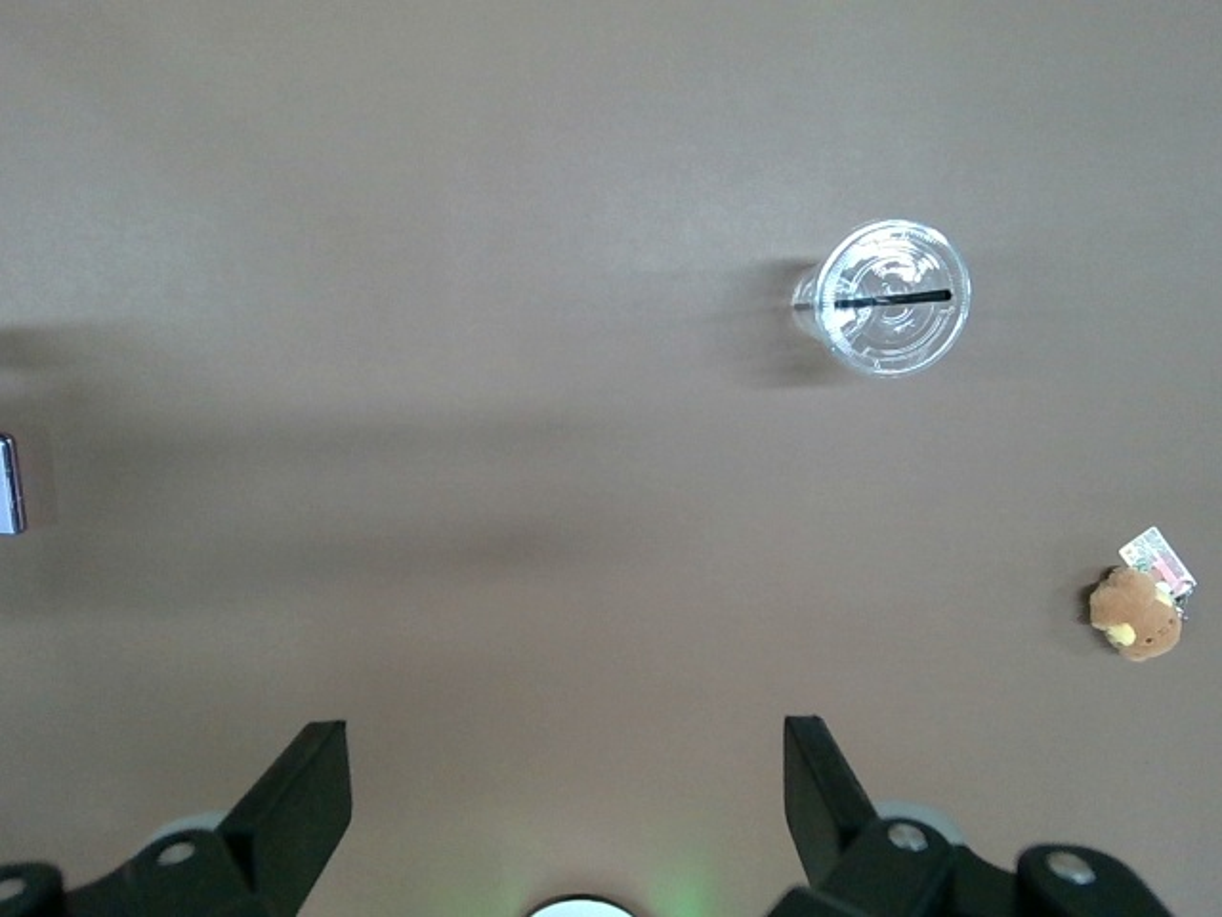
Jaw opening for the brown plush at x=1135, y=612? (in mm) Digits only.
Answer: 79
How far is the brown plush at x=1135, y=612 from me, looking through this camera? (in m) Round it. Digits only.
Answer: 0.63
